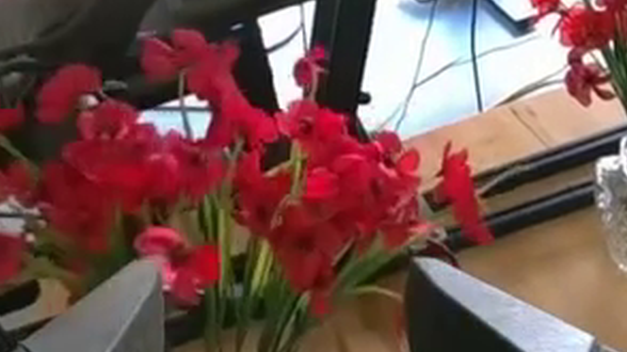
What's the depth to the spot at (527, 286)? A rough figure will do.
about 26 in
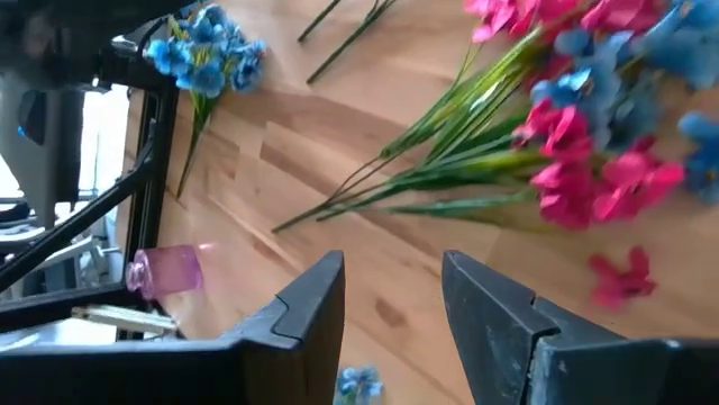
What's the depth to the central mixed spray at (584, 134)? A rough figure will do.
about 7 in
